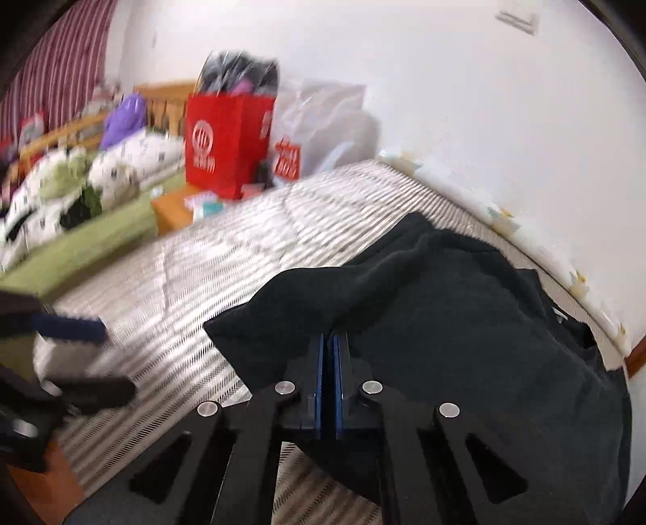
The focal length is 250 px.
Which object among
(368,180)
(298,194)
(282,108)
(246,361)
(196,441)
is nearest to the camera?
(196,441)

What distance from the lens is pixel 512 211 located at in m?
0.423

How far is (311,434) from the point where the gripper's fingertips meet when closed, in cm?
7.0

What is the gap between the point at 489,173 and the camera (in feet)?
1.374

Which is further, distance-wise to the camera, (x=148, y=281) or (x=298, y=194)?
(x=298, y=194)

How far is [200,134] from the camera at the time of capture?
20.17 inches

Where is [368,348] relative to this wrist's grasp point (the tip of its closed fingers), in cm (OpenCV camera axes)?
(2.6, 1.1, 2.3)

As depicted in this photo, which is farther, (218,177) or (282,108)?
(218,177)

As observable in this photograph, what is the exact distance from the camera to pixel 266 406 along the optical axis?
63 millimetres

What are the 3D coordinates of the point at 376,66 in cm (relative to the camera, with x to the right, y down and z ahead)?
(11.1, -44.7, 39.2)

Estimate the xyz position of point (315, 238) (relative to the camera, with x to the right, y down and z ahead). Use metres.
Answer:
(-0.008, -0.029, 0.208)

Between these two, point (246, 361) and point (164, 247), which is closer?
point (246, 361)

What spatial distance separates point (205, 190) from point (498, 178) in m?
0.732

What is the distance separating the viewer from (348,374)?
0.273ft

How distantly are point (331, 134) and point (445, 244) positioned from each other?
393 millimetres

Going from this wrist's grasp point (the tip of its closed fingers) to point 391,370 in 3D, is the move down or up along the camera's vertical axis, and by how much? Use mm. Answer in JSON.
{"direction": "down", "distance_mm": 24}

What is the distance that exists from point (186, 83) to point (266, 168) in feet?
2.323

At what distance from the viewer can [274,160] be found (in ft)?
1.802

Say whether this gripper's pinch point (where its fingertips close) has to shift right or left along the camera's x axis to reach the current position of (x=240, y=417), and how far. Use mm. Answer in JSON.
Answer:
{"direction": "left", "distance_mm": 26}

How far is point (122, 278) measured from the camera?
13.2cm

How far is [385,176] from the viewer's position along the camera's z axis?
0.398 m

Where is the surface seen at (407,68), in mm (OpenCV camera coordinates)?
(174, -432, 371)

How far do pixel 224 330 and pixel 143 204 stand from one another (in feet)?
2.514

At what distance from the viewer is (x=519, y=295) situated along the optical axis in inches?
8.65

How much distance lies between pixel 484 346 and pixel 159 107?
1.480 m

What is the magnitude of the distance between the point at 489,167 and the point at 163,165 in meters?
1.051

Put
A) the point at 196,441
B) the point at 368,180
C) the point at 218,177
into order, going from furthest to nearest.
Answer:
the point at 218,177 > the point at 368,180 > the point at 196,441
